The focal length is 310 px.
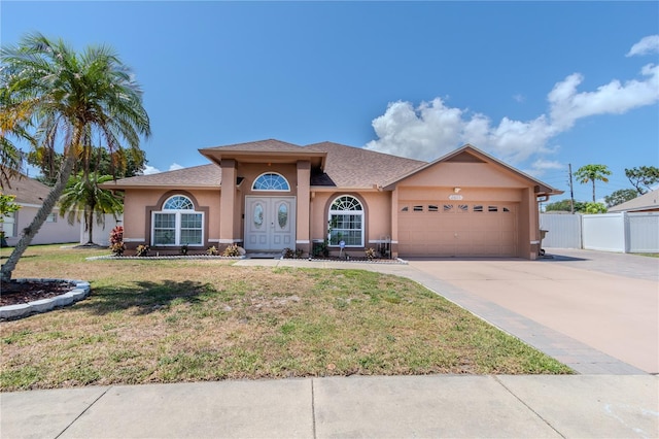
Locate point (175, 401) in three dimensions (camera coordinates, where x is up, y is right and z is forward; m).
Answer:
(-1.70, -1.44, 2.94)

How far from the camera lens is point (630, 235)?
58.1 feet

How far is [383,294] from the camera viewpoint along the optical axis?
277 inches

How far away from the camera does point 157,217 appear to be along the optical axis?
14.2m

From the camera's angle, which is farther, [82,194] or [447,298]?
[82,194]

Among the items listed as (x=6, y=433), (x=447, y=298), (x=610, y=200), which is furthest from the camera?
(x=610, y=200)

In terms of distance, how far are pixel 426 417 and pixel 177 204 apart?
1407 centimetres

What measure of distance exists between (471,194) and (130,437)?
1530 cm

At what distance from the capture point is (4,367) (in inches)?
138

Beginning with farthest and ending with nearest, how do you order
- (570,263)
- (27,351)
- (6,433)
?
(570,263) → (27,351) → (6,433)

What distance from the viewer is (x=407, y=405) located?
2.90 meters

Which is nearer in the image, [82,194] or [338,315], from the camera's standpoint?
[338,315]

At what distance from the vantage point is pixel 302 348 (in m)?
4.04

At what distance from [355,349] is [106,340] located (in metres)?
3.35

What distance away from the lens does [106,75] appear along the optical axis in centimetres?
734

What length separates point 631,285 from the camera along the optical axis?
830 cm

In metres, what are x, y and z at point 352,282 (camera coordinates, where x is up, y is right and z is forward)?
(-1.64, 0.60, 8.16)

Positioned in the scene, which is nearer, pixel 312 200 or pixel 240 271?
pixel 240 271

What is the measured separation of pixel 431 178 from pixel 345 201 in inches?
162

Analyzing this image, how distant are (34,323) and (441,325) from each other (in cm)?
640

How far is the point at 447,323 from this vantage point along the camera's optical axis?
512 cm

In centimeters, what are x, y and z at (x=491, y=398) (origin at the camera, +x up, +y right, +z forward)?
(-172, 156, 303)

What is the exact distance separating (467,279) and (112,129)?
10.5 meters
